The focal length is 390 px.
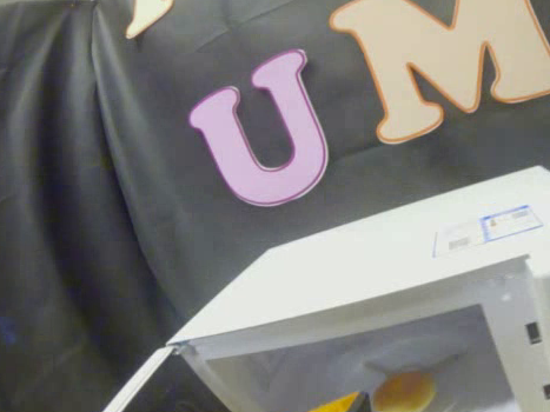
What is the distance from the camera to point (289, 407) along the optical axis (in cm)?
39.7

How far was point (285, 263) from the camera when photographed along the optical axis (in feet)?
1.458

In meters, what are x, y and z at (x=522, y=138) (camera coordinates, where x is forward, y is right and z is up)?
(0.518, 0.395, 0.141)

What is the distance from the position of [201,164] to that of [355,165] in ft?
1.072

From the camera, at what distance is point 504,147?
0.536 metres

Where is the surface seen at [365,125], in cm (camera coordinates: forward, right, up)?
(62.8, 14.8, 15.8)

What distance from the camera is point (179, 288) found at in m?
0.897

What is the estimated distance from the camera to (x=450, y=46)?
0.527 meters

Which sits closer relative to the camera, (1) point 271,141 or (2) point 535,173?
(2) point 535,173

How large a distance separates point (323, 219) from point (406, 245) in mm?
389

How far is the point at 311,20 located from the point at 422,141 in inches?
13.27

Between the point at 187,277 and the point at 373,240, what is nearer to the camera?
the point at 373,240

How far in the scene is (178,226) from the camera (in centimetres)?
85.1

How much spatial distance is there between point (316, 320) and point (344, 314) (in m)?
0.024

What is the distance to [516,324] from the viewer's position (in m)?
0.211

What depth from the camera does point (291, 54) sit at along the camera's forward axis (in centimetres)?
65.6

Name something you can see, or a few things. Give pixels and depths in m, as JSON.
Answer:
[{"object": "round golden bun", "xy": [405, 391], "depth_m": 0.364}, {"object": "white microwave", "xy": [411, 261], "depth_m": 0.271}]

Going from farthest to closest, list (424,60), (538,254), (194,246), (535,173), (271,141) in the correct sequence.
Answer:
(194,246)
(271,141)
(424,60)
(535,173)
(538,254)
